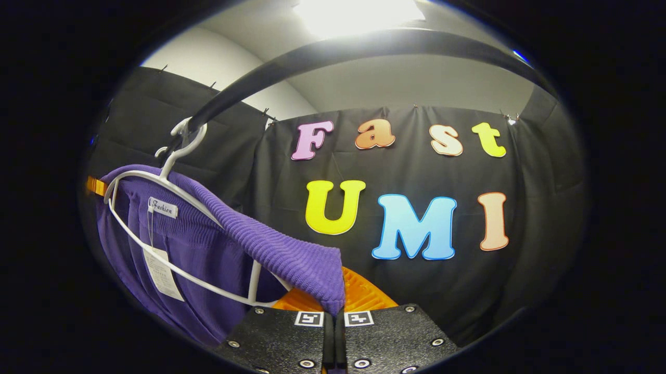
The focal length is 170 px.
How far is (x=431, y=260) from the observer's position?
504mm

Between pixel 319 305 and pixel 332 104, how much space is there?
267.9 centimetres

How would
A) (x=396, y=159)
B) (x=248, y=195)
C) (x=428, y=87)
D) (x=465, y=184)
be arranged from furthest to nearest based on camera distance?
(x=428, y=87)
(x=248, y=195)
(x=396, y=159)
(x=465, y=184)

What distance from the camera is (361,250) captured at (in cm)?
62.1

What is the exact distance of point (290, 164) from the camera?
985 millimetres

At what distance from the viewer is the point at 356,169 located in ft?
2.60

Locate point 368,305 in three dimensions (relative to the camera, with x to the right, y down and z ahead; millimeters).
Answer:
(20, 77, 75)

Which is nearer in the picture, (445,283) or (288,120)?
(445,283)

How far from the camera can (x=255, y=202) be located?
0.96 m

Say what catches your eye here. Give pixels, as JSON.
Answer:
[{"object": "paper tag", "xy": [162, 266]}]

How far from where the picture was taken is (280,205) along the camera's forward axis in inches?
34.62

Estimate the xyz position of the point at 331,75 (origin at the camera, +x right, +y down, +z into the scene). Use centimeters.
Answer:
(-4.0, -170.4, 167.7)

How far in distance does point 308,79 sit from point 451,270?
8.463 feet

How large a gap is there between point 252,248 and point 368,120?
984 mm

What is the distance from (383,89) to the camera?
1.80 meters

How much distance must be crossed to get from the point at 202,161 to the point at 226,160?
0.603 feet

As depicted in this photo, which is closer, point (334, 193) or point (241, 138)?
point (334, 193)

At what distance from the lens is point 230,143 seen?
3.325ft
